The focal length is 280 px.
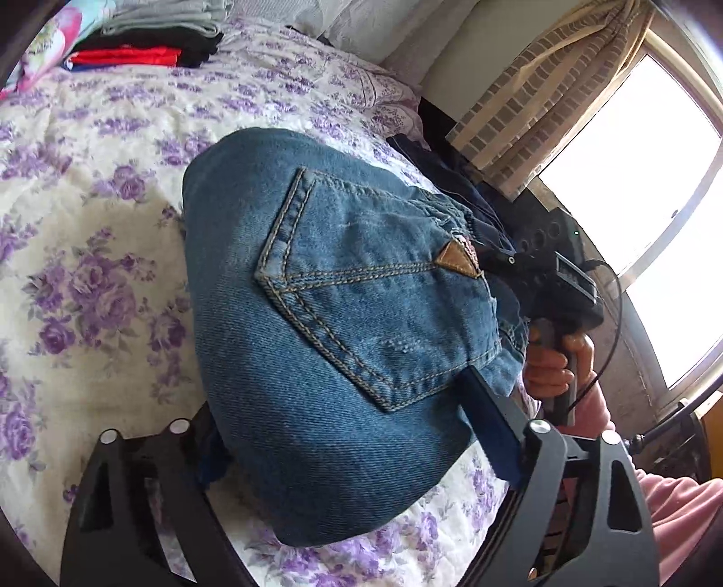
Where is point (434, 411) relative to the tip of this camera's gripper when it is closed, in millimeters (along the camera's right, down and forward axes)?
(27, 6, -40)

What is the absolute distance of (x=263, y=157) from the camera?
0.341 ft

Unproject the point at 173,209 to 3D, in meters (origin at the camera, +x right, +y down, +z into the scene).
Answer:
(-0.116, -0.054, 0.140)

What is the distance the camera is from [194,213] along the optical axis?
102 millimetres

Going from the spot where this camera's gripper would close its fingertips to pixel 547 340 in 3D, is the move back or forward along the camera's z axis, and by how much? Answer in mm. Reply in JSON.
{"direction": "forward", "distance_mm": 68}

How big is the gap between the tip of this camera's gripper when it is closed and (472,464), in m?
0.110

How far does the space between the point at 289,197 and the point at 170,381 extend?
0.090m

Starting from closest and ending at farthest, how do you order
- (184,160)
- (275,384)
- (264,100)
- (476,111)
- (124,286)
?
1. (275,384)
2. (124,286)
3. (184,160)
4. (264,100)
5. (476,111)

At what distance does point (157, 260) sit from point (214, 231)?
59 mm

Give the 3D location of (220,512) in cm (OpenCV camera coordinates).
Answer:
(-5.3, 8.2, 7.1)

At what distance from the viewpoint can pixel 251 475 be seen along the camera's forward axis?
0.064 metres

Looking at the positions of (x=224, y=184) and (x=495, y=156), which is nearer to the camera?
(x=224, y=184)

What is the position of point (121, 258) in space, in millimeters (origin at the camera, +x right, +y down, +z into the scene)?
(-123, -20, 103)

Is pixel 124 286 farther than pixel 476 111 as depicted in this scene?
No

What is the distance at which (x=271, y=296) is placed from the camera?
8.0 centimetres

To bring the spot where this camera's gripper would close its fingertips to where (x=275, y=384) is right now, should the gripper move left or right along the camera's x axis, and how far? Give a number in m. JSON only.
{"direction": "left", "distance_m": 0.021}

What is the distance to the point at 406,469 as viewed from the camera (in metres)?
0.070

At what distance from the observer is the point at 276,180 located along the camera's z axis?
0.334 feet

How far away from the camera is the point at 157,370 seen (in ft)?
0.297

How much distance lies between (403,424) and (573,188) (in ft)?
3.638

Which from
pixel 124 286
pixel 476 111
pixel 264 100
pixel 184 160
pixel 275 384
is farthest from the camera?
pixel 476 111

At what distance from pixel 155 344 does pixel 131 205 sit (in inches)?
3.76

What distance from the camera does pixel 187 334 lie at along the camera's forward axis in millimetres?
108

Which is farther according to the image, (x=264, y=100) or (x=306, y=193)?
(x=264, y=100)

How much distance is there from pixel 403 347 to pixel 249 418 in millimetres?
56

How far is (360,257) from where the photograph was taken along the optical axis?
0.105m

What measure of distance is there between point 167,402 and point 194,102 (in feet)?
1.089
